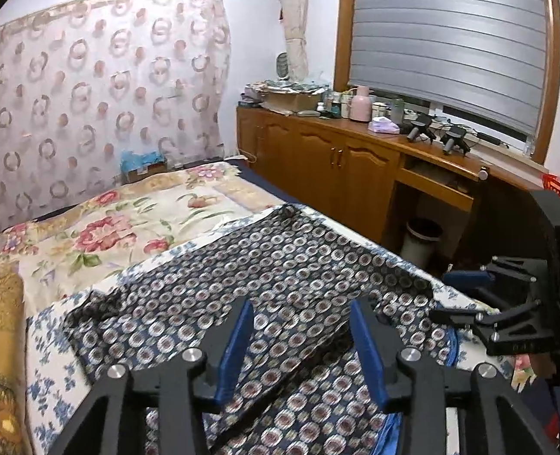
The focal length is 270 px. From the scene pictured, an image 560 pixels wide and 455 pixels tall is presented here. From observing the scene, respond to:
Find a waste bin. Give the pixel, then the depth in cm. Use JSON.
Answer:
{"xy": [422, 238], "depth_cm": 141.0}

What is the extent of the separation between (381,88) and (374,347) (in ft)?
6.310

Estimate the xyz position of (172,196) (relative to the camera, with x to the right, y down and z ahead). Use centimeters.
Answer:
(-50.9, -14.7, 118.3)

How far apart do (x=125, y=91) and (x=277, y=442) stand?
6.879 ft

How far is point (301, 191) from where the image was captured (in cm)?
186.1

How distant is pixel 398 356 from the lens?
7.0 centimetres

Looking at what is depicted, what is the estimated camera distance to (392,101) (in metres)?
1.396

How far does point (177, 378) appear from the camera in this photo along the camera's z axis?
0.211 feet

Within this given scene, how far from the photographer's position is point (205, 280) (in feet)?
1.094

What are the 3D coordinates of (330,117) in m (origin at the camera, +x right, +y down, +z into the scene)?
(0.322, -0.736, 1.651)

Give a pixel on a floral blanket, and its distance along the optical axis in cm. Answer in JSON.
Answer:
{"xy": [132, 225], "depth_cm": 97.0}

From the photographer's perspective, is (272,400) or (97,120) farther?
(97,120)

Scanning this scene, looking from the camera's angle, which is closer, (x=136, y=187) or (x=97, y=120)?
(x=136, y=187)

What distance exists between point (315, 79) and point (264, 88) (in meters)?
0.455

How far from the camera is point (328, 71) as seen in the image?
1787mm

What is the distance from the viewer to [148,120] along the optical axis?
1.715 metres

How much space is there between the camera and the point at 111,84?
1.411 m

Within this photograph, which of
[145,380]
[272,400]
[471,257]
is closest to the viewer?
[145,380]

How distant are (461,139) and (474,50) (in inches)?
24.57
